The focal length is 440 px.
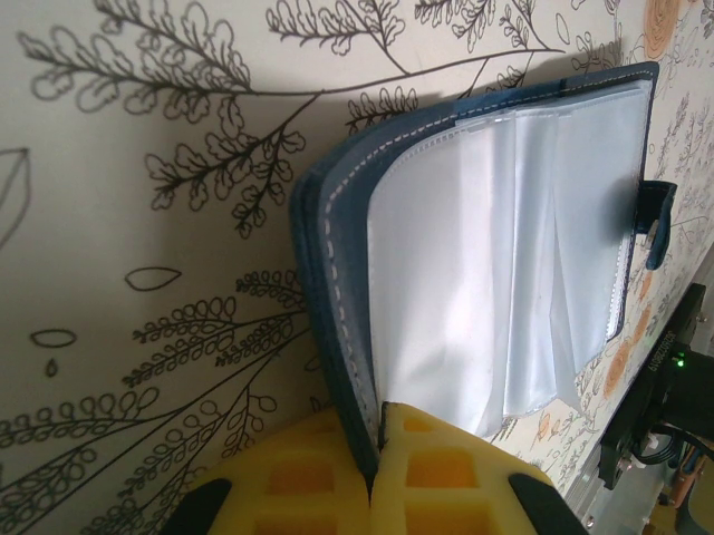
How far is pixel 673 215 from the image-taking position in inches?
10.45

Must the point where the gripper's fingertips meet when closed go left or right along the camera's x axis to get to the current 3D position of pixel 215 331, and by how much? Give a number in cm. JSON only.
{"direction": "left", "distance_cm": 2.4}

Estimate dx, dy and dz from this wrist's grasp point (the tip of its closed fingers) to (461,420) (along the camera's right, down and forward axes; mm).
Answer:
(26, 8, 27)

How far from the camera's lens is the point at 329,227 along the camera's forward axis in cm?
6.5

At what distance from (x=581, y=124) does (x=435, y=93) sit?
0.056 m

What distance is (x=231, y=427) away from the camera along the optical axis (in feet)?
0.245

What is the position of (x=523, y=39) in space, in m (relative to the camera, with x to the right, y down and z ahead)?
(0.039, -0.055, 0.104)

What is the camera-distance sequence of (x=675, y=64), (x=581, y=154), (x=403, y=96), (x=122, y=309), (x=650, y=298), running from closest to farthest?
1. (x=122, y=309)
2. (x=403, y=96)
3. (x=581, y=154)
4. (x=675, y=64)
5. (x=650, y=298)

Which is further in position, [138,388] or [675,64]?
[675,64]

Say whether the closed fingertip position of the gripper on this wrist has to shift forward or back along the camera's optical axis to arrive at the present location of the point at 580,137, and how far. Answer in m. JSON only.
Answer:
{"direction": "forward", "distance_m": 0.026}

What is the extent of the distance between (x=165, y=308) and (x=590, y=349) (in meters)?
0.158

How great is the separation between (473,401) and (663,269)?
0.781ft

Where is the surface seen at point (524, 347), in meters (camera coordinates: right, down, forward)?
(0.050, 0.024, 0.133)

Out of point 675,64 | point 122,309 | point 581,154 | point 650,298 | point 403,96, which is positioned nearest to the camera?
point 122,309

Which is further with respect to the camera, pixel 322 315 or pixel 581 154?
pixel 581 154

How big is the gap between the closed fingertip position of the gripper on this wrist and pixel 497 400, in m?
0.058

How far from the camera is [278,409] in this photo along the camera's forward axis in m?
0.081

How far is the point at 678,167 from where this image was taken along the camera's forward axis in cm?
24.3

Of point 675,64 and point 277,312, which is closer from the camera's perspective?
point 277,312

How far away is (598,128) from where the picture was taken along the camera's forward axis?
124 mm

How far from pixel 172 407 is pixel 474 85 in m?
0.087

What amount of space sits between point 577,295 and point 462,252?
2.71 inches

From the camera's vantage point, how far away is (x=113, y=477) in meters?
0.062

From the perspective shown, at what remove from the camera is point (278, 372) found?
3.10 inches

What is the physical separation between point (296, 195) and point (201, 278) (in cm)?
1.9

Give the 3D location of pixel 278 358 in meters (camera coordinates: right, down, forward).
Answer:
(-0.015, 0.016, 0.078)

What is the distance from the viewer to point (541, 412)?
190 mm
